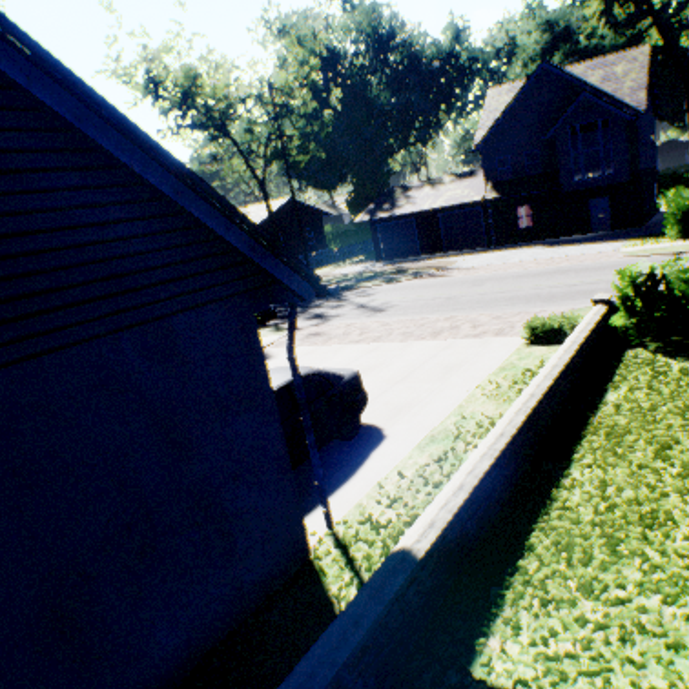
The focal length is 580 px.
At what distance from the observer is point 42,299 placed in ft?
16.2

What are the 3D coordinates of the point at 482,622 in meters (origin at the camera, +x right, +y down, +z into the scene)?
(1.38, 2.77, 5.68)

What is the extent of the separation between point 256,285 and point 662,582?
5417mm

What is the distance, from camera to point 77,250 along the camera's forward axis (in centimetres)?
521

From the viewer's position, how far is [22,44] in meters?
4.41

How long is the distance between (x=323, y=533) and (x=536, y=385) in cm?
429

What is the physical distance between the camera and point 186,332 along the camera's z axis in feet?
20.1

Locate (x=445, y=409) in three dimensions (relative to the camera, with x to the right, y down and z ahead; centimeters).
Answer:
(209, 133, 1175)

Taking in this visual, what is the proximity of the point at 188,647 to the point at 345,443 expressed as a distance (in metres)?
5.46

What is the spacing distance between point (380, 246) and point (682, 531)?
4227 cm

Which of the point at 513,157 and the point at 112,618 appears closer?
the point at 112,618

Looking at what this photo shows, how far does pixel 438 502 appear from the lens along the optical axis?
656cm

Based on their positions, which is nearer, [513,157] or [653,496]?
[653,496]

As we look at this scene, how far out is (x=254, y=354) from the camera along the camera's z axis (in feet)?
22.7

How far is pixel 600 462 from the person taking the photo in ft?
26.9

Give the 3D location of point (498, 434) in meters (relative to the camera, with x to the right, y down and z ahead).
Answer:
(2.17, 1.27, 8.00)

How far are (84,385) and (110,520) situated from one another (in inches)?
48.6

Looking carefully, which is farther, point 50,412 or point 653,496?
point 653,496

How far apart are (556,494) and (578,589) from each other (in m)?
1.96

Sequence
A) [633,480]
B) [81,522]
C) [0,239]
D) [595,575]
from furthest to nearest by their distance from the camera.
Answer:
1. [633,480]
2. [595,575]
3. [81,522]
4. [0,239]

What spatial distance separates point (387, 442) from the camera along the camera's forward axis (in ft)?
35.1

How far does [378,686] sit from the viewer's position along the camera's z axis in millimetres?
5050

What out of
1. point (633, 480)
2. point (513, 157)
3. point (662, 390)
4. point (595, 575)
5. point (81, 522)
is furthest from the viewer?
point (513, 157)
